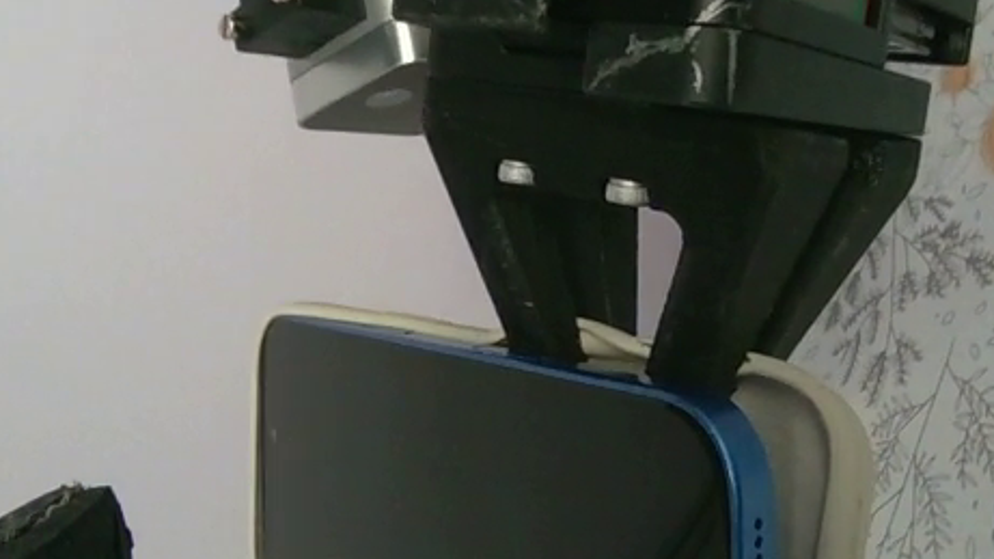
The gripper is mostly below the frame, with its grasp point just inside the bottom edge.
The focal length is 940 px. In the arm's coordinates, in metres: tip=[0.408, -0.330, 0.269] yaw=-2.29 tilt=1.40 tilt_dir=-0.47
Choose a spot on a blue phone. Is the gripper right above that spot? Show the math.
Blue phone: pixel (520, 547)
Where the gripper would land: below the picture
Gap right in the picture ≈ -0.048 m
Gap up in the picture ≈ 0.026 m
Picture right, in the arm's axes = (cos(yaw), sin(yaw)) = (cos(-2.29), sin(-2.29)) = (-0.659, -0.752)
Picture up, in the arm's axes = (-sin(yaw), cos(yaw)) = (0.752, -0.659)
Move = gap right · picture right + gap up · picture up = -0.048 · (-0.659, -0.752) + 0.026 · (0.752, -0.659) = (0.051, 0.019) m
Target = tip + move = (0.408, -0.330) + (0.051, 0.019) = (0.459, -0.311) m
Distance to move = √(0.051² + 0.019²) = 0.054 m
Lined up (within 0.02 m)? 0.054 ≥ 0.02, so no
